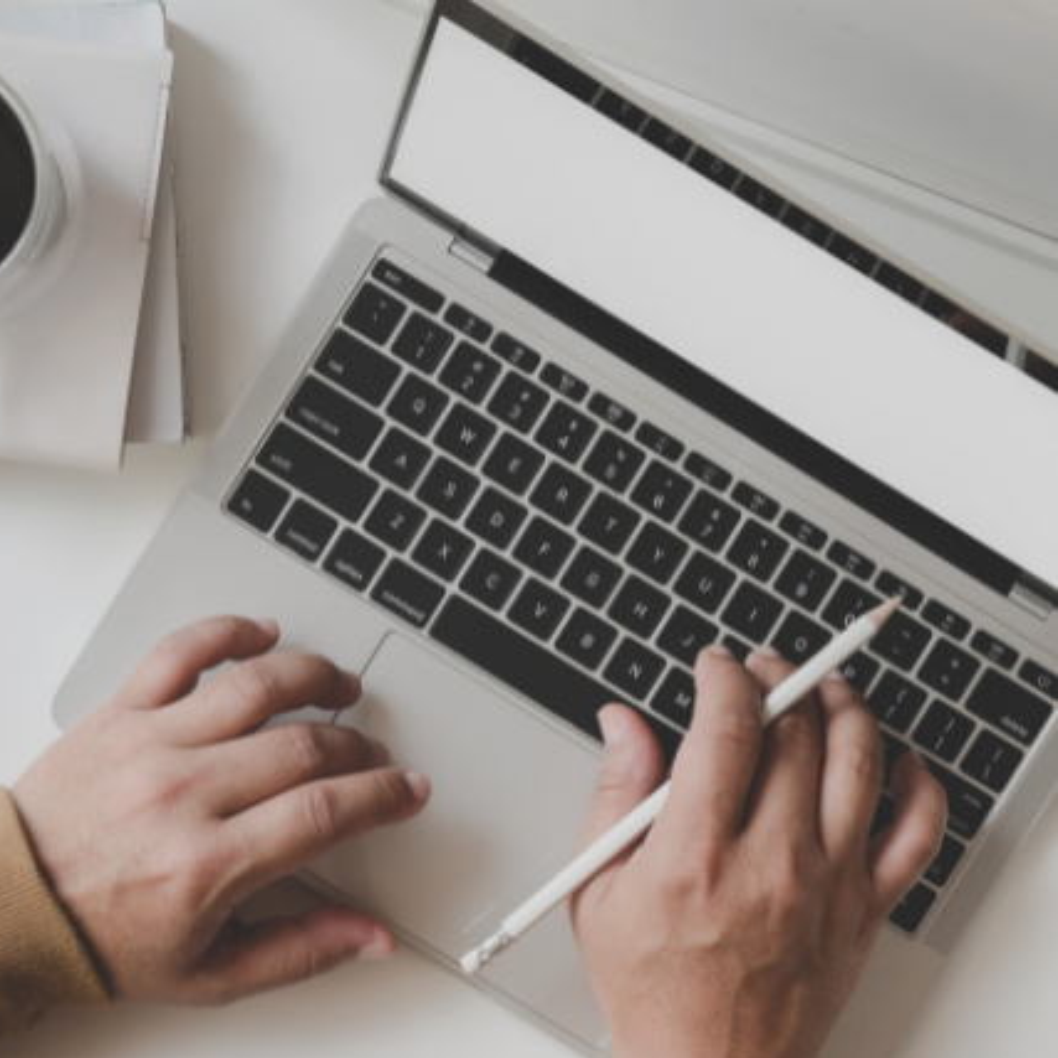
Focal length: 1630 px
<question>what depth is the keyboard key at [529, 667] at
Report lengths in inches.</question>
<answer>About 21.3 in.</answer>
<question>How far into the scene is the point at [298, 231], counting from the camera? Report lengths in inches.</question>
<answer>I'd estimate 22.8 in.</answer>
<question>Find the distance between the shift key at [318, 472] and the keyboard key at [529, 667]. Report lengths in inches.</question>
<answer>Straight line: 3.7 in.</answer>
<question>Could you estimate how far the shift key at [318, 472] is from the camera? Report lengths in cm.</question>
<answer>The camera is 54.1 cm from the shift key at [318, 472].</answer>
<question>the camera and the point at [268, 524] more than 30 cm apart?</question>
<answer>yep</answer>
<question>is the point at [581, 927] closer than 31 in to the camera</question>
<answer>yep</answer>
